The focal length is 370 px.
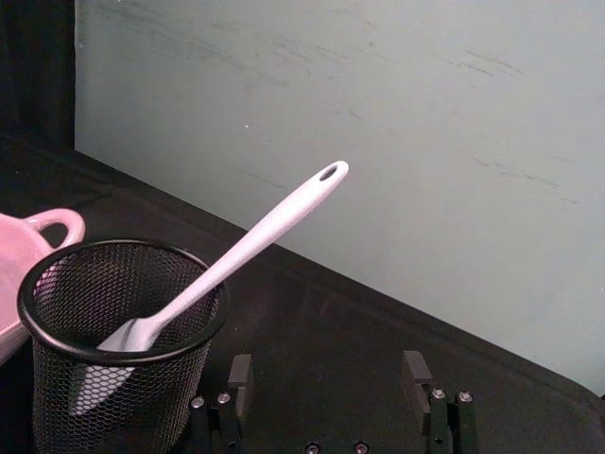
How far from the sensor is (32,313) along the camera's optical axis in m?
0.146

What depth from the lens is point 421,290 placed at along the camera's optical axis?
0.767 metres

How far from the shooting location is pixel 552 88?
1.878 feet

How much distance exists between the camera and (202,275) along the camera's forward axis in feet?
0.623

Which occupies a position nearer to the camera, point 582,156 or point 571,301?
point 582,156

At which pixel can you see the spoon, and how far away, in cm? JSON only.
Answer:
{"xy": [275, 228], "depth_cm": 17.9}

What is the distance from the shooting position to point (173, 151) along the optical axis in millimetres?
825

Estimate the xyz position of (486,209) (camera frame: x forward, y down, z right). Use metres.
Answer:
(0.667, -0.033, 0.332)

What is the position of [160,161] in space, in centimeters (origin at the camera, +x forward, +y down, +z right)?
(84.6, -15.1, -32.3)

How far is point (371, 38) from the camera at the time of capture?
0.624 meters

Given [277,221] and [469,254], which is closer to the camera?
[277,221]

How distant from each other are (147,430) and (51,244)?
9.28 inches

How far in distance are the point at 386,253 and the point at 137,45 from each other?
667 mm

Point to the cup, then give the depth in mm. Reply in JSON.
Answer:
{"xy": [114, 359], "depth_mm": 141}

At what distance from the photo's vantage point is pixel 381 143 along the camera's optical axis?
2.235 ft

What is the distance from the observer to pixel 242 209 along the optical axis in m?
0.825

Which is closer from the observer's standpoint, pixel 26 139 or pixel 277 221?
pixel 277 221

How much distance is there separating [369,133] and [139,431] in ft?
1.996

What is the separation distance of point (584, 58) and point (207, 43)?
63.2 centimetres
